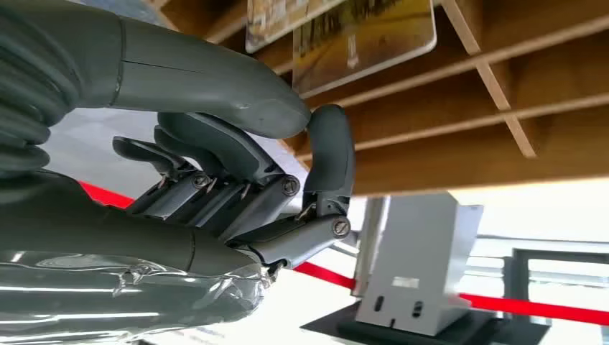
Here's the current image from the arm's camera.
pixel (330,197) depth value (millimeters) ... 128
